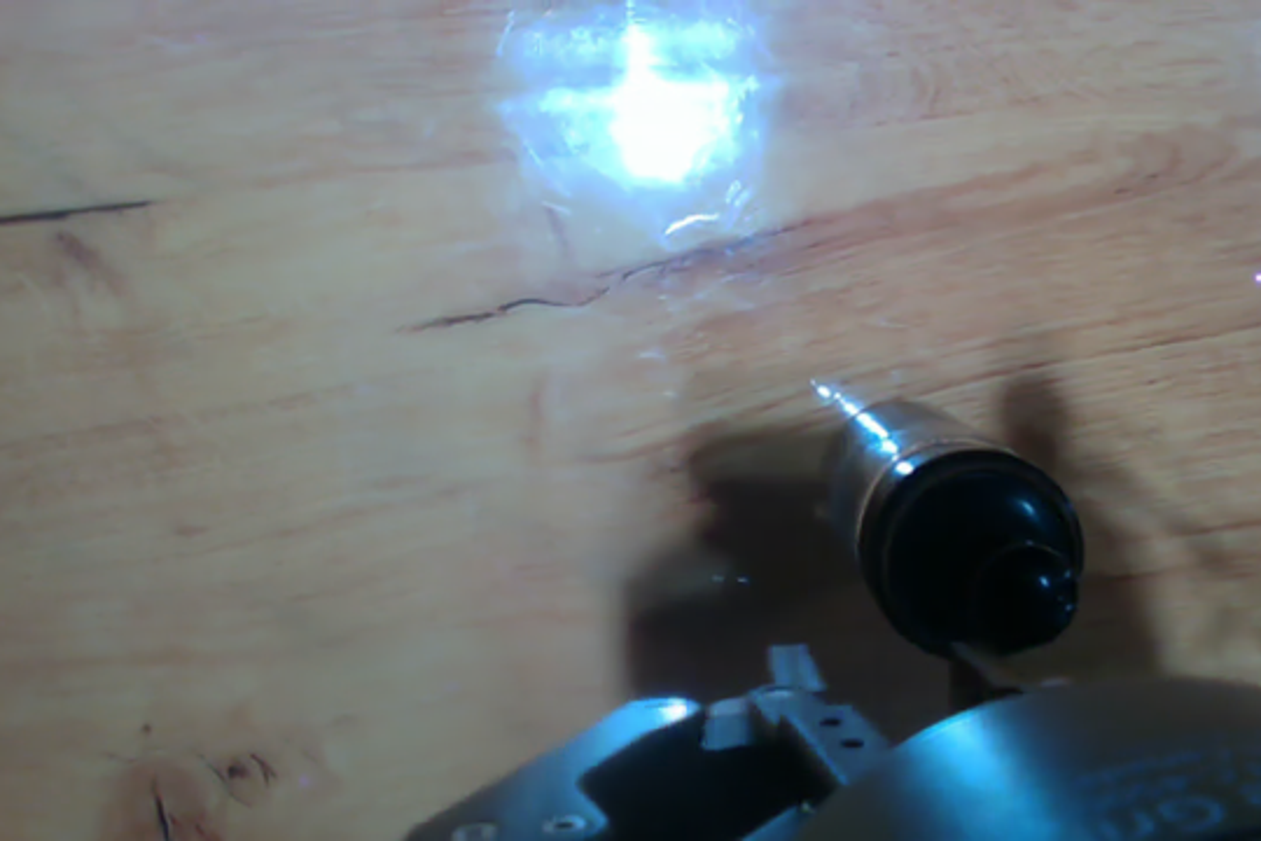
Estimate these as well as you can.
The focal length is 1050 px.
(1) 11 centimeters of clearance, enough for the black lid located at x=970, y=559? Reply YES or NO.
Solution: YES
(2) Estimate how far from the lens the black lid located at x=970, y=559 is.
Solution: That's 29 centimeters.
